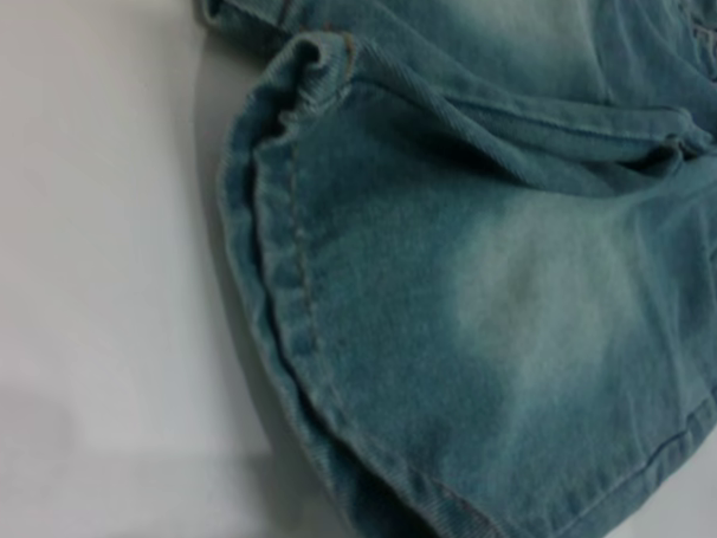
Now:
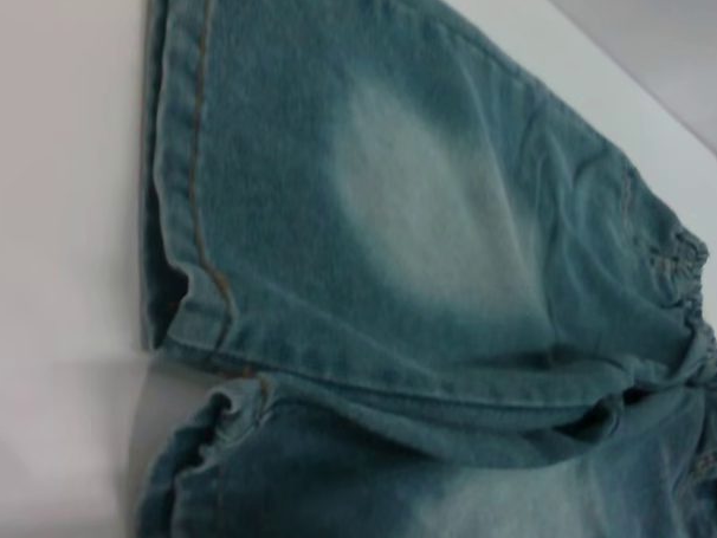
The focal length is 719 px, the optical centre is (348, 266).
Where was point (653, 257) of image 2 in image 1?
[696, 27]
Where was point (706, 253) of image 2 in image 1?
out of view
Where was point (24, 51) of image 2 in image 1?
out of view
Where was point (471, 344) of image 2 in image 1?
[527, 85]
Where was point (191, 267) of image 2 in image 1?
out of view
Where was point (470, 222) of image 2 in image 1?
out of view
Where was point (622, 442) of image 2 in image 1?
[667, 205]
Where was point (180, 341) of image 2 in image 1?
[240, 6]
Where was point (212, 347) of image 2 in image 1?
[274, 21]
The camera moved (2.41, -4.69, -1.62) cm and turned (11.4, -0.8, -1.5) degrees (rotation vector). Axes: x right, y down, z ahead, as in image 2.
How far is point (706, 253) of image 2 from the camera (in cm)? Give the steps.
Match in image 1: out of view, so can't triangulate
Estimated depth ≈ 54.6 cm
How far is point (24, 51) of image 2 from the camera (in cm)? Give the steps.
Match in image 1: out of view, so can't triangulate
Estimated depth ≈ 19.5 cm
